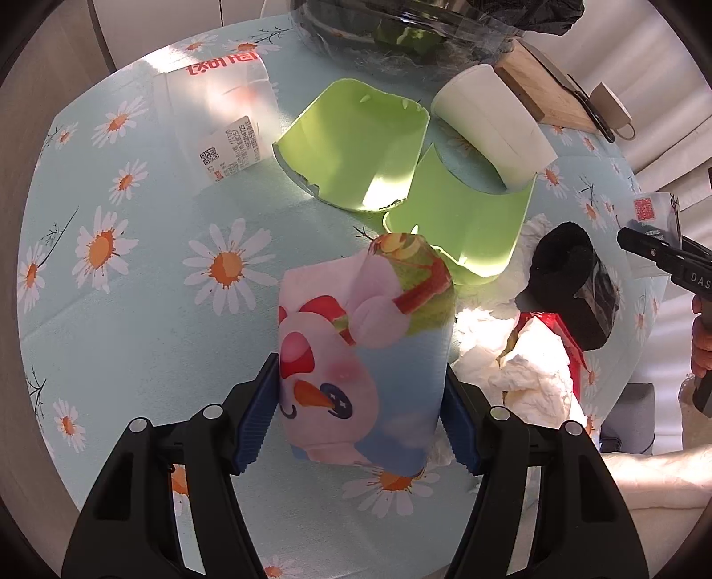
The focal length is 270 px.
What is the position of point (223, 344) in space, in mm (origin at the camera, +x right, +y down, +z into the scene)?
(-69, 29, 131)

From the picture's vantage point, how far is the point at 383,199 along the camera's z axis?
14.7 centimetres

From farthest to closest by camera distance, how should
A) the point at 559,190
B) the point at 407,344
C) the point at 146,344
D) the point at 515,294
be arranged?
the point at 559,190
the point at 515,294
the point at 146,344
the point at 407,344

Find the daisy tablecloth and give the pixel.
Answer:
(111, 312)

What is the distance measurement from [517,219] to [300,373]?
0.131 meters

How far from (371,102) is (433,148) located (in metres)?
0.052

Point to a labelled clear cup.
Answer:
[223, 116]

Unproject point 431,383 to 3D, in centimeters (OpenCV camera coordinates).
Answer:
(2.6, 3.1, 8.6)

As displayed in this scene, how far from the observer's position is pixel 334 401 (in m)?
0.094

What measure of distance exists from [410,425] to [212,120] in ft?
0.489

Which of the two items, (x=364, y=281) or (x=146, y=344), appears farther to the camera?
(x=146, y=344)

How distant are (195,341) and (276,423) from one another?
0.062 m

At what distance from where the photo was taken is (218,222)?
5.64 inches

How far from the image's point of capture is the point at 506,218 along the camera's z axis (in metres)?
0.138

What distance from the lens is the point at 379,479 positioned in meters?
0.130

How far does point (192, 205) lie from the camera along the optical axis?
0.466 feet

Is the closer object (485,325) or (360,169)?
(485,325)

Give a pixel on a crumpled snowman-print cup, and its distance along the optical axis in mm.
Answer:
[356, 330], 87 mm

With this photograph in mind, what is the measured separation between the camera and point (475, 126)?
6.13 inches

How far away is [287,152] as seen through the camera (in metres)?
0.131
